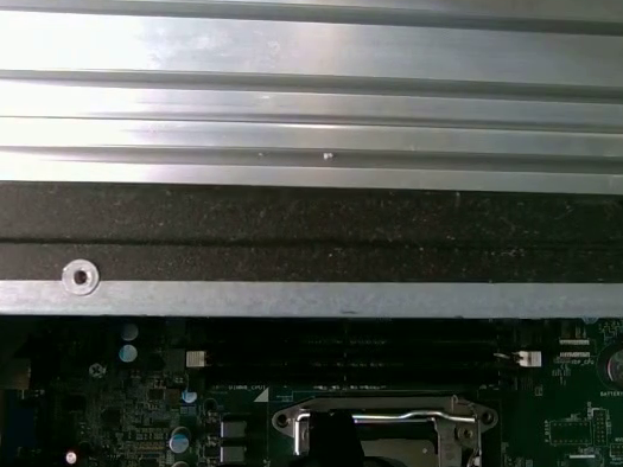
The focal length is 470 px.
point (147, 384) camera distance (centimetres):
20.3
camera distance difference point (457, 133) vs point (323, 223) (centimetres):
19.2
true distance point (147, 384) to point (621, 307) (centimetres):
18.6
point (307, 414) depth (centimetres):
20.3
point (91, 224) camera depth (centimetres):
6.4
